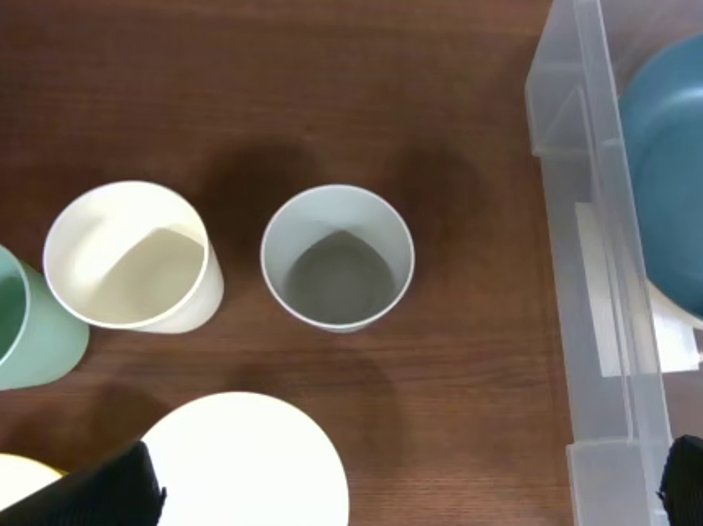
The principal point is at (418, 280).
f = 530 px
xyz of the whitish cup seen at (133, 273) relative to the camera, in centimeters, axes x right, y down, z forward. [-17.5, -0.5, 32.5]
